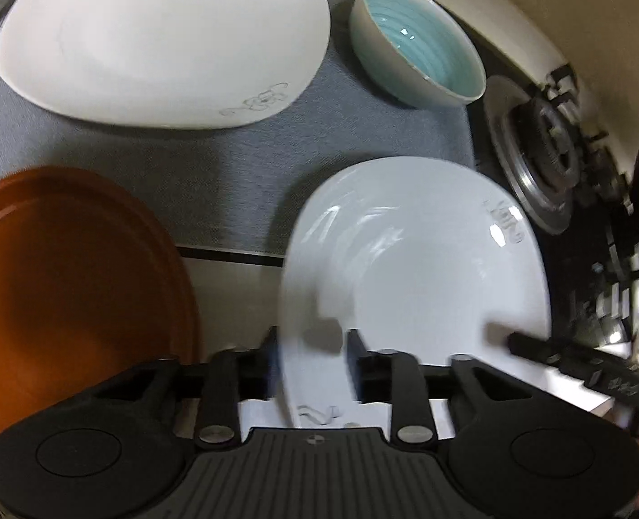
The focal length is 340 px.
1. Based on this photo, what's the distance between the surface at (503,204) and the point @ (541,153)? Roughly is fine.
147mm
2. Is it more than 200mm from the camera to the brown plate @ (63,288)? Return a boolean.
false
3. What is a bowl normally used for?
It is used to hold food such as soup, cereal or salad.
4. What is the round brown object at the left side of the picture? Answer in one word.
Plate
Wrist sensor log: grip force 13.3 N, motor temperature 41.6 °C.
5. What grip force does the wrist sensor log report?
13.3 N
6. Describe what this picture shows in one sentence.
A black gripper reaches over white and brown dishes, with a bowl that is pale blue inside resting on a grey mat nearby.
